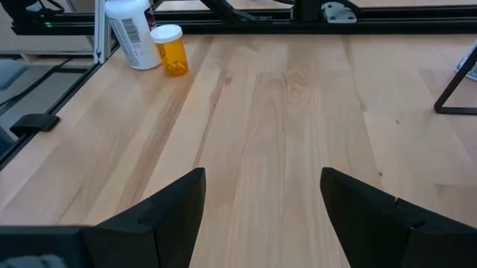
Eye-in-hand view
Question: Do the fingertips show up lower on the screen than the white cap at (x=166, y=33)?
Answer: yes

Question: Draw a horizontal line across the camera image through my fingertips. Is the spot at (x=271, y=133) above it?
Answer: yes

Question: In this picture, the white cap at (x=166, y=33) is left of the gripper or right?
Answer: left

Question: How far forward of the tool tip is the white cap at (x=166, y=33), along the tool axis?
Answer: approximately 27.4 cm

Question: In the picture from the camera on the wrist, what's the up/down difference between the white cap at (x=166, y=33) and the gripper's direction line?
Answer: up: 7.1 cm

